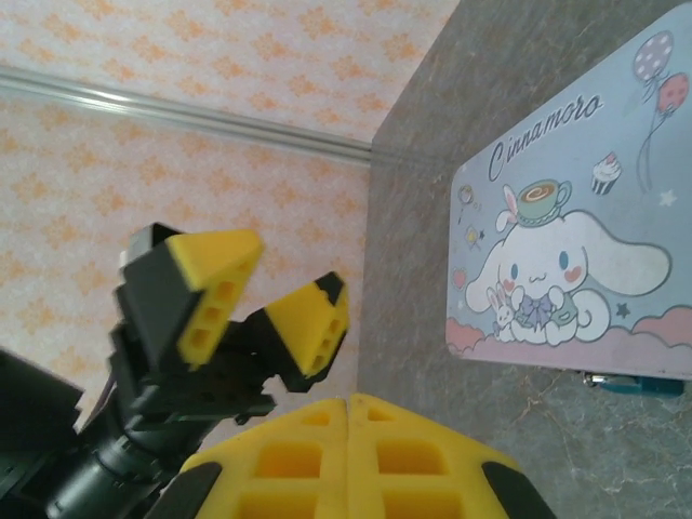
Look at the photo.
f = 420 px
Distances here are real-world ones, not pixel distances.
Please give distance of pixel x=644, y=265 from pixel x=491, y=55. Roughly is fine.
14in.
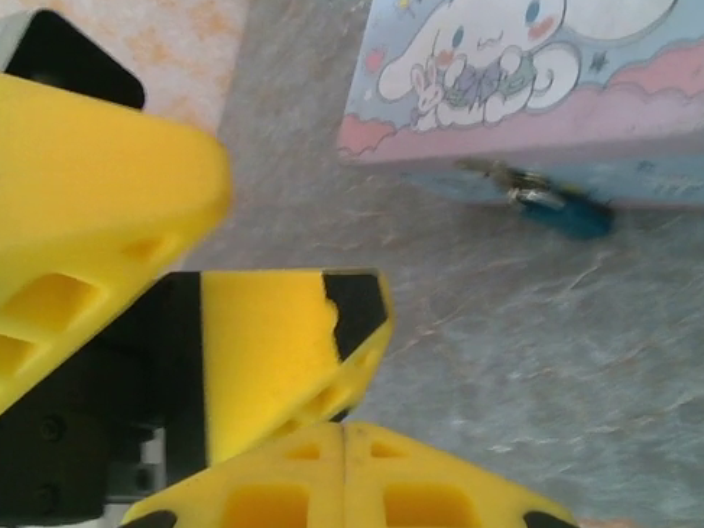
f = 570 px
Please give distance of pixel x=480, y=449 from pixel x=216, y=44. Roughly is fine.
27in.
